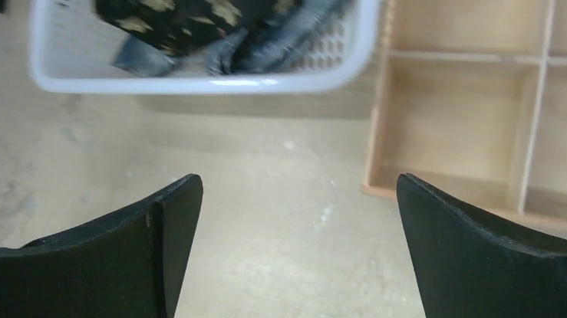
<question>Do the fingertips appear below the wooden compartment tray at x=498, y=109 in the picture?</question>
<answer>Yes.</answer>
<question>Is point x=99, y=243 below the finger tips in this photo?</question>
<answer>Yes.</answer>
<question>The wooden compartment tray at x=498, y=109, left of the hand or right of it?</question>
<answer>I'm going with right.</answer>
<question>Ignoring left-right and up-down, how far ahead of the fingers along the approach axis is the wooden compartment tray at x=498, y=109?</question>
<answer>11.4cm in the pointing direction.</answer>
